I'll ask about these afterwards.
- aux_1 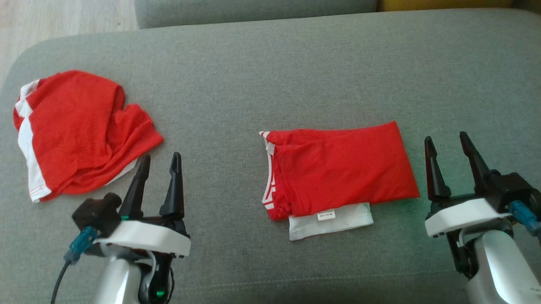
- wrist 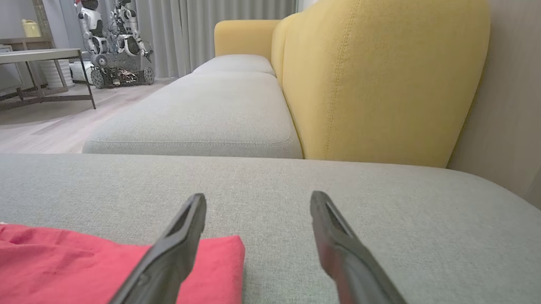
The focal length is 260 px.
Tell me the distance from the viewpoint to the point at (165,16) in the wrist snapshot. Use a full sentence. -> Relative to the camera, the point at (165,16) in the wrist snapshot sits at a depth of 342 centimeters.
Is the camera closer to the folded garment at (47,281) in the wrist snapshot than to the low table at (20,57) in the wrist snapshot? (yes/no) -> yes
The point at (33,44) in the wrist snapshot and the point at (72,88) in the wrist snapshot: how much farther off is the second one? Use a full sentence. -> The additional distance from the camera to the point at (72,88) in the wrist snapshot, beyond the point at (33,44) in the wrist snapshot, is 54 centimeters.
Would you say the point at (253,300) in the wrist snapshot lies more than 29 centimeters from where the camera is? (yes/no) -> no
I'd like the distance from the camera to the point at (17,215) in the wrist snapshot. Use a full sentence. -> The range from the camera to the point at (17,215) in the wrist snapshot is 26 centimeters.
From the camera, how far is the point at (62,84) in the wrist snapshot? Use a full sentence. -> Along the camera's viewing axis, the point at (62,84) in the wrist snapshot is 277 centimeters out.
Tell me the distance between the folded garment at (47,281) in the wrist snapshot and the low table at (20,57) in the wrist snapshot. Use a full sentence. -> The vector from the folded garment at (47,281) in the wrist snapshot to the low table at (20,57) in the wrist snapshot has a length of 225 centimeters.
